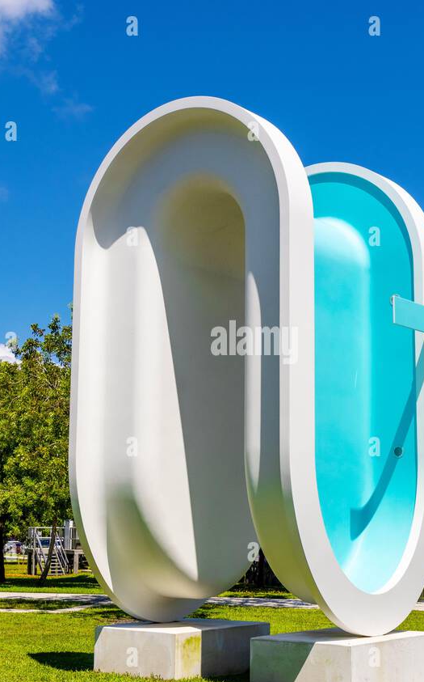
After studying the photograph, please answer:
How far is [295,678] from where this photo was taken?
34.6 ft

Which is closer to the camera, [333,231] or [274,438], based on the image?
[274,438]

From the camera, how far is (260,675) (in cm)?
1092

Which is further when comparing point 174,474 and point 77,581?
point 77,581

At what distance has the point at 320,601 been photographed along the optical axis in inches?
406

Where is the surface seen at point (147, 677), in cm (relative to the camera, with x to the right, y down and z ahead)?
(-79, 412, 1155)

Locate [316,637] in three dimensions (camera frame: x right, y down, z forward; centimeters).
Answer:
(122, 348, 1100)

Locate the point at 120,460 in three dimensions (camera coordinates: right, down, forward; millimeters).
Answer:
(-1142, 1498, 11925)

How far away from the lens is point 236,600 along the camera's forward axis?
27025mm

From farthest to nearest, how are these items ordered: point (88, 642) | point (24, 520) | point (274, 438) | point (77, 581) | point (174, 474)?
point (77, 581) > point (24, 520) > point (88, 642) > point (174, 474) > point (274, 438)

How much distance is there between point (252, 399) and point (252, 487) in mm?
977

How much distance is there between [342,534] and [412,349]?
8.43ft

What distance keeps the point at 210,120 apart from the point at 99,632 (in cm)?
667

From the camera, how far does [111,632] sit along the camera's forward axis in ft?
39.8

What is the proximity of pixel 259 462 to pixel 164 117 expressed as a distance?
4.59 meters

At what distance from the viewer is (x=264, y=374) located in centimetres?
1057

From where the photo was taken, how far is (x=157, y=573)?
39.5ft

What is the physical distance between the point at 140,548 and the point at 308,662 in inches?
103

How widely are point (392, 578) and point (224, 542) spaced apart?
234 cm

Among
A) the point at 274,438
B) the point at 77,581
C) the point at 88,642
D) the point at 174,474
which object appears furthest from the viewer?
the point at 77,581

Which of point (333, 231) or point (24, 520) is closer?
point (333, 231)

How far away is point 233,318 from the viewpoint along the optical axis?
13383mm

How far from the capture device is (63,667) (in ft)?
41.9
